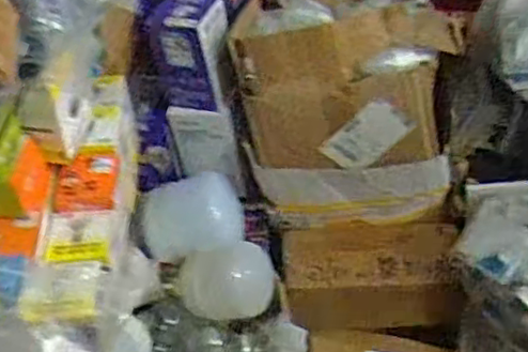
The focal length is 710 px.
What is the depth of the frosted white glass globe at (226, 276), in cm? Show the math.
Edge pixels: (176, 281), (275, 281)
Real size ≈ 13.6 cm
Size in the image = 275 - 176 = 99 px
Distance = focal length × real size / size in the image = 710 × 13.6 / 99 = 97.5 cm
